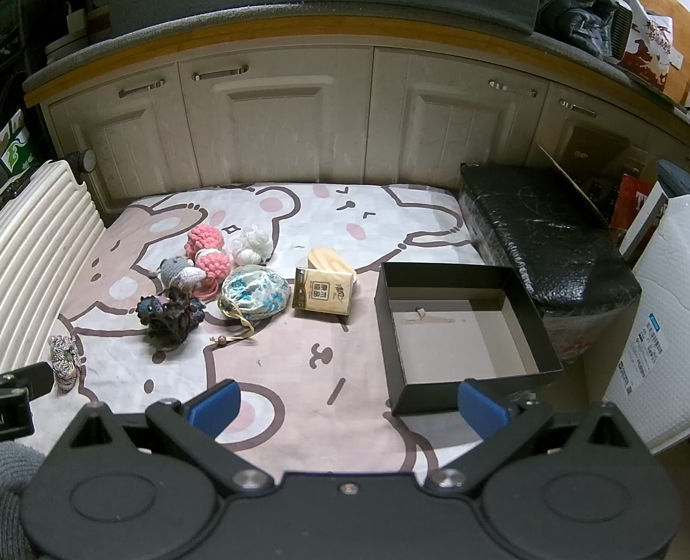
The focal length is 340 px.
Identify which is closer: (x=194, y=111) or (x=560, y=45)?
(x=560, y=45)

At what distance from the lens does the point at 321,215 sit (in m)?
0.56

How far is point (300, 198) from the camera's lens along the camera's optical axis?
23.10 inches

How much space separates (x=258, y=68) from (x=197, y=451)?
538 mm

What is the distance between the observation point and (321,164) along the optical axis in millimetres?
585

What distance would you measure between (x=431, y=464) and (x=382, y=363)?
132 mm

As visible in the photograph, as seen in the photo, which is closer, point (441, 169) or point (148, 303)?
point (148, 303)

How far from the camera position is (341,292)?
1.299 ft

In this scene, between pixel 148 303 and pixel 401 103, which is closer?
pixel 148 303

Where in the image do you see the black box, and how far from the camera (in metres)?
(424, 396), 0.302 metres

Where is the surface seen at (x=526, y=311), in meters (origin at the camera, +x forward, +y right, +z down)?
(0.364, 0.219, 0.036)

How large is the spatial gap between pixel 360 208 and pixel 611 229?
43.5cm

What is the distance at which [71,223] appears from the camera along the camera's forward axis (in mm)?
457

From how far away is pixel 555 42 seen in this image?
34.5cm

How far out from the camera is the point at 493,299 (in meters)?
0.43

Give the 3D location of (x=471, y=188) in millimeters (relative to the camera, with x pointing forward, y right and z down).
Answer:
(510, 205, -152)

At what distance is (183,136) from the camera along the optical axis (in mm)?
505

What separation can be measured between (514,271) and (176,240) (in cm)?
51.5
